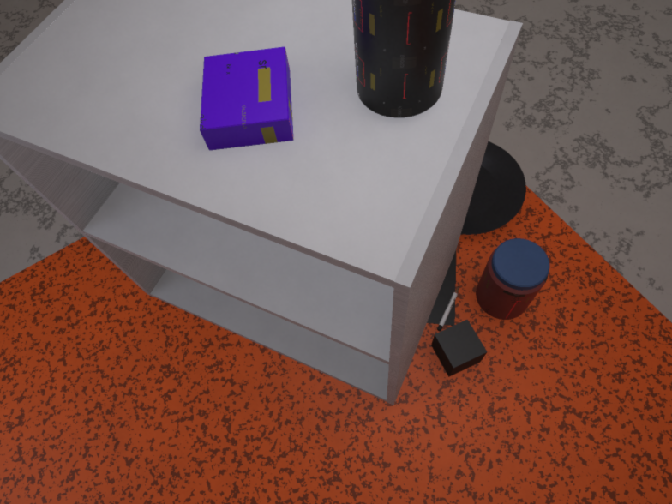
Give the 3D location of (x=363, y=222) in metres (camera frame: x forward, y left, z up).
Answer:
(0.385, -0.022, 0.023)

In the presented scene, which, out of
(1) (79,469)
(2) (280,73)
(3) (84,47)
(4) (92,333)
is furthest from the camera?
(4) (92,333)

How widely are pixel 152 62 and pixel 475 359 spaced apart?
587 mm

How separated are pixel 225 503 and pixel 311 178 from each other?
0.549 metres

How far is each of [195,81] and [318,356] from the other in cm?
47.7

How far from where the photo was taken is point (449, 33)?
0.374 metres

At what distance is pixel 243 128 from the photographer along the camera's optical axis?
409mm

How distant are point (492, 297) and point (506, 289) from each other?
0.049 metres

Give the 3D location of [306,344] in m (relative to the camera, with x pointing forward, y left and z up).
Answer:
(0.807, 0.049, -0.152)

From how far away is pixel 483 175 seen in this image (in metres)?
0.943

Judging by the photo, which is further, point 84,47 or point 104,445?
point 104,445

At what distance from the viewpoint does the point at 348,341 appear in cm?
57.2

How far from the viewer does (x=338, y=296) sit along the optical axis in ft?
1.968

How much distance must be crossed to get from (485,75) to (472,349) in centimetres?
42.8

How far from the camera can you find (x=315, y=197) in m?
0.399

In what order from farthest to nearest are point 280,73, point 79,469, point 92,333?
1. point 92,333
2. point 79,469
3. point 280,73

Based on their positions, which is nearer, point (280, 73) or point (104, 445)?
point (280, 73)

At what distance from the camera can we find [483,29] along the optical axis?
47.4cm

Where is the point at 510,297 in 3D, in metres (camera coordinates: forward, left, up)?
(0.727, -0.258, -0.067)

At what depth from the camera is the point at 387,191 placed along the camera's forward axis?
39.7 centimetres

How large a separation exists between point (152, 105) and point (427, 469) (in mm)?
607

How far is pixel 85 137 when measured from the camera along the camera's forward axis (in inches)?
17.73
